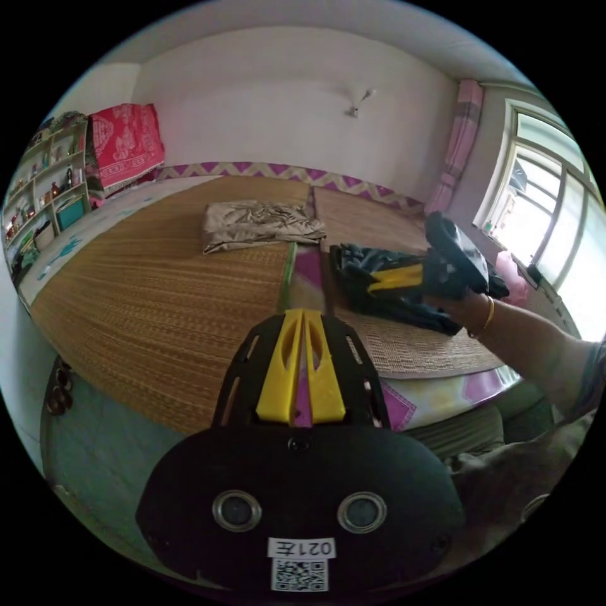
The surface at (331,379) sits 2.9in from the camera.
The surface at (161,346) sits 9.6in from the camera.
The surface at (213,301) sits 13.1in from the camera.
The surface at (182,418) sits 7.1in from the camera.
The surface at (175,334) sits 10.4in from the camera.
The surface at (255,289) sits 14.8in from the camera.
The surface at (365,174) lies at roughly 64.2in from the camera.
